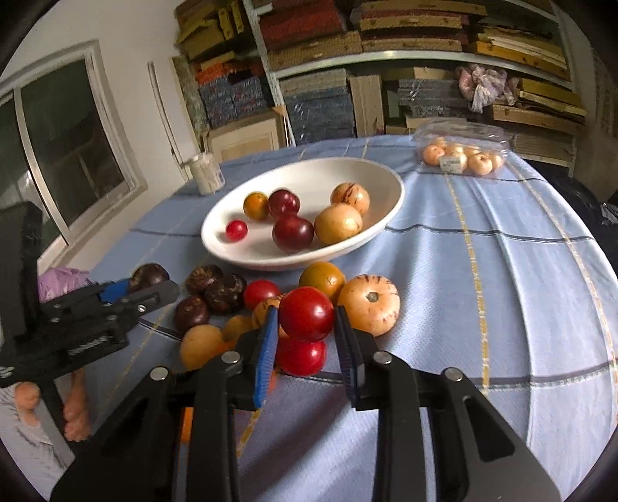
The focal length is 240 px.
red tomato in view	yes
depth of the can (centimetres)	46.5
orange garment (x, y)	no orange garment in this image
